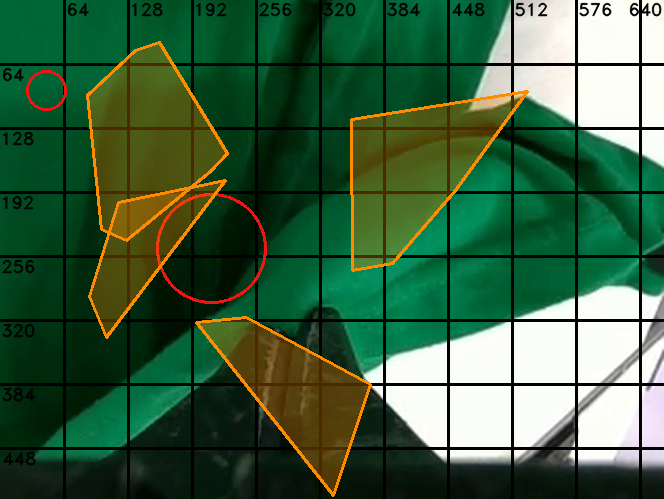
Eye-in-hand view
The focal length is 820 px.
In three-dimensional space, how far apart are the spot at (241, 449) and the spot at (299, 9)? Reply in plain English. In the real scene, the spot at (241, 449) and the spot at (299, 9) are separated by 18.1 cm, point to point.
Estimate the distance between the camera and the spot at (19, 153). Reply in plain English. The spot at (19, 153) has a depth from the camera of 19.6 cm.
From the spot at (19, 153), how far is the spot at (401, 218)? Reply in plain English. The 3D distance between the spot at (19, 153) and the spot at (401, 218) comes to 9.4 cm.
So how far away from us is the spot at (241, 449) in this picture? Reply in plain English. The spot at (241, 449) appears at a camera distance of 8.3 cm.
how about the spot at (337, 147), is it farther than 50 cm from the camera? no
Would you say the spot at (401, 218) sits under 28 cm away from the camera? yes
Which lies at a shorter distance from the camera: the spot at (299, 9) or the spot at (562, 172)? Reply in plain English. Comparing the spot at (299, 9) and the spot at (562, 172), the smaller distance from the camera belongs to the spot at (562, 172).
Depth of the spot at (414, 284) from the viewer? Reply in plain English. The z-distance from the camera to the spot at (414, 284) is 18.2 cm.
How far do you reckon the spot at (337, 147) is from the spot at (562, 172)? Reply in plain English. The spot at (562, 172) lies at a distance from the spot at (337, 147) of about 9.2 cm.
